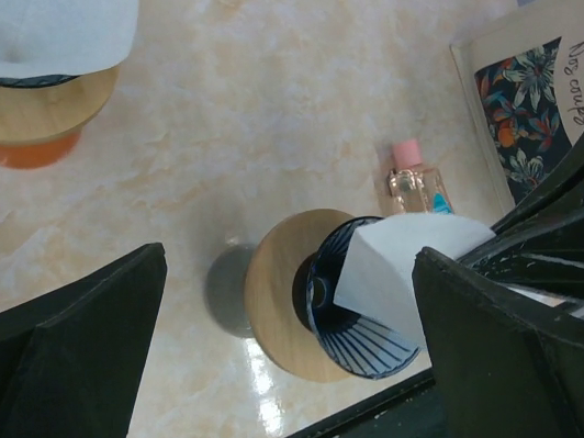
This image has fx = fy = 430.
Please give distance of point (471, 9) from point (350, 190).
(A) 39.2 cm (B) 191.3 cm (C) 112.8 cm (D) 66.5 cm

A

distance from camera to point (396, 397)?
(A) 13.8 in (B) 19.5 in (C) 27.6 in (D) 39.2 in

B

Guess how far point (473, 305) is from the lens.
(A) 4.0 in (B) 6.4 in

A

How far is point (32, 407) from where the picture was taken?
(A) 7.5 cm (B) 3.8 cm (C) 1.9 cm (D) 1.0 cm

A

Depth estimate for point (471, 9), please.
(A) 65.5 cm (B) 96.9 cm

A

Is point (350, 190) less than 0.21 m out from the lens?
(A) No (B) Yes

A

